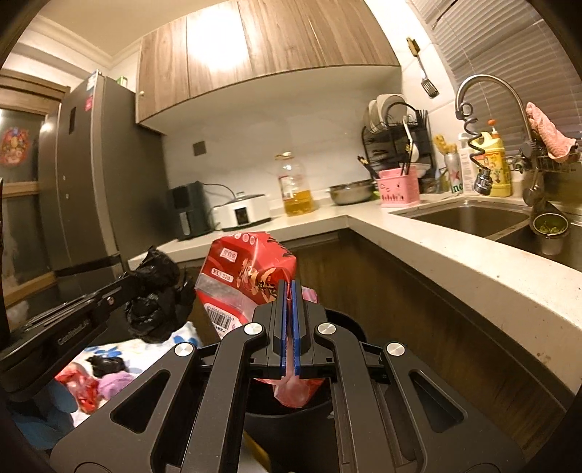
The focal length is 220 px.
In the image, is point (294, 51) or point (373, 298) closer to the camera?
point (373, 298)

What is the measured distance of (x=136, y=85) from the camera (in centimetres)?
88.1

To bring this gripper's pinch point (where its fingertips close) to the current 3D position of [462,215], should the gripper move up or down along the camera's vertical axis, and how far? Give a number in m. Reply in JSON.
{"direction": "up", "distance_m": 0.092}

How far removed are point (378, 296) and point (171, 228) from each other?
123.9 centimetres

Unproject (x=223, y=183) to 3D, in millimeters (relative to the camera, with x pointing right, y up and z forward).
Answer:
(-406, 298, 1330)

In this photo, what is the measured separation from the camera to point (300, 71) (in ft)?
2.988

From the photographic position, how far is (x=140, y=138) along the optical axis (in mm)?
1008

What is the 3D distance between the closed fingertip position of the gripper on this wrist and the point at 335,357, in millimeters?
64

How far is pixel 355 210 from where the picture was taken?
84.0 cm

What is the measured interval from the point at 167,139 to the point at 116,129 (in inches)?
20.16

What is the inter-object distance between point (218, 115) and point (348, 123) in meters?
0.846

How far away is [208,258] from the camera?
0.672ft

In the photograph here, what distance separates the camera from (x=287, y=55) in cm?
87.3

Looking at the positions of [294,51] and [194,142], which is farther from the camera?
[194,142]

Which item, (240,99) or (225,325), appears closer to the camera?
(225,325)

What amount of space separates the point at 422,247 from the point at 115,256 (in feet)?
3.511

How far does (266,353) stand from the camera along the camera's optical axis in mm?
75

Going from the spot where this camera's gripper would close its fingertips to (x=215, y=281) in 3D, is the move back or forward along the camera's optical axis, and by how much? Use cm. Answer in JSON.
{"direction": "forward", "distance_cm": 6.6}

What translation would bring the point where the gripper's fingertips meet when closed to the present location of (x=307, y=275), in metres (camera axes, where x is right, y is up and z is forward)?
(0.071, -0.136, 0.716)

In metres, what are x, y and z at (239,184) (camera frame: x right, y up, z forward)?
(-0.304, 0.292, 1.330)

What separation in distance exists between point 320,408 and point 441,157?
1.121 meters

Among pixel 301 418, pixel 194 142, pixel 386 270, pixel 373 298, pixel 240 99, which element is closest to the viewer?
pixel 301 418

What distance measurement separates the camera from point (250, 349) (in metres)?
0.075

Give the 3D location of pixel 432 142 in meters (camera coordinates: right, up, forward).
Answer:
(0.734, 0.451, 0.887)

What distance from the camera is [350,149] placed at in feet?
4.265

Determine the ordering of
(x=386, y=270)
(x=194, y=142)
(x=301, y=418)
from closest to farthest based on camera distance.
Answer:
(x=301, y=418), (x=386, y=270), (x=194, y=142)

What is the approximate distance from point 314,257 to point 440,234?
0.552 m
